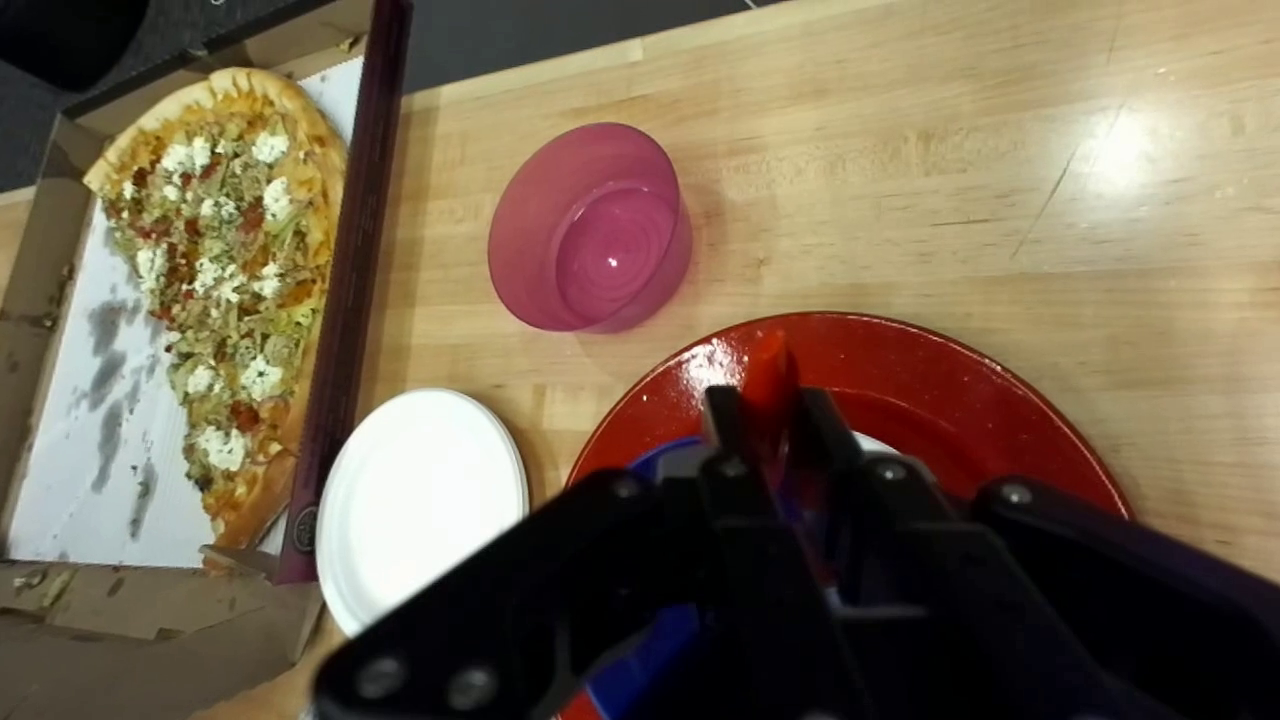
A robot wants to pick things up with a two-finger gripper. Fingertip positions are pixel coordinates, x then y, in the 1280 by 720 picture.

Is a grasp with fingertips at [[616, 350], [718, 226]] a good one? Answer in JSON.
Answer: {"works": true}

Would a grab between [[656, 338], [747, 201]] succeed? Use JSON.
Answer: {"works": false, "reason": "slips"}

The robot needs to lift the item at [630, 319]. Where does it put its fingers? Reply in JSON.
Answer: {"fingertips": [[621, 350], [720, 233]]}

